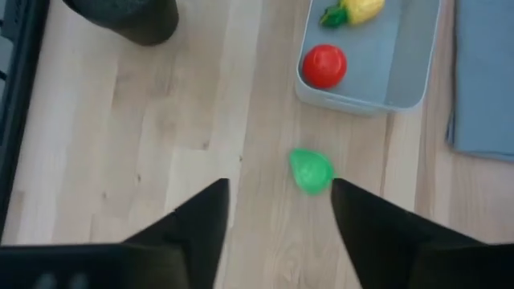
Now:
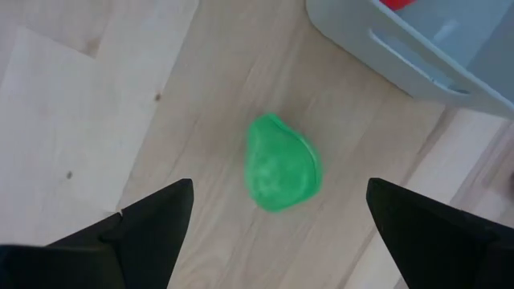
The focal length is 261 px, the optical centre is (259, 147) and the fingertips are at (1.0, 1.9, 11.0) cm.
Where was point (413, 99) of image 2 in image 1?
[368, 117]
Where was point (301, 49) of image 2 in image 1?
[301, 114]
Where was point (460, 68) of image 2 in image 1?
[368, 103]
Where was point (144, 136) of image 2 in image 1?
[239, 180]
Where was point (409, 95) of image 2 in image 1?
[365, 116]
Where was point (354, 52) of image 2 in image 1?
[327, 107]
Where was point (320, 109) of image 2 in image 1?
[322, 137]
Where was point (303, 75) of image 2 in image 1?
[306, 125]
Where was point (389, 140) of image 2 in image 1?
[365, 141]
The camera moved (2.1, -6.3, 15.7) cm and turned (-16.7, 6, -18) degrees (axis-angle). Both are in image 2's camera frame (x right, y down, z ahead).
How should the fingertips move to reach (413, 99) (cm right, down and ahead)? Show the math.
Same point in image 1: (368, 117)
Lens distortion: small
With the camera's turn undone = (368, 117) rotated by (16.7, -6, 18) degrees = (359, 72)
Parallax in x = 359 − 413 = -54 px
Pixels from centre = 359 − 259 = 100 px
Depth = (focal length × move right − pixels from centre × move ahead) ÷ parallax = (261 × 2.1 − 100 × 15.7) ÷ (-54) = (548.1 − 1570) ÷ (-54) = -1021.9 ÷ (-54) = 18.9 cm
Right of the camera ≈ 11.3 cm
Down from the camera ≈ -3.5 cm
Offset = (right, down, depth) − fingertips = (11.3, -3.5, 18.9) − (1.0, 1.9, 11.0) = (10.3, -5.4, 7.9) cm
Between the fingers? no
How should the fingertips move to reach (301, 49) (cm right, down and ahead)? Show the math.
Same point in image 1: (301, 114)
Lens distortion: small
With the camera's turn undone = (301, 114) rotated by (16.7, -6, 18) degrees = (297, 45)
Parallax in x = 297 − 301 = -4 px, too small to triangulate
Depth ≈ 17.2 cm
Right of the camera = (x − centre x) × depth ÷ focal length = (301 − 259) × 17.2 ÷ 261 = 2.8 cm
Down from the camera = (y − centre y) × depth ÷ focal length = (49 − 147) × 17.2 ÷ 261 = -6.5 cm
Offset = (right, down, depth) − fingertips = (2.8, -6.5, 17.2) − (1.0, 1.9, 11.0) = (1.8, -8.4, 6.2) cm
Between the fingers? no
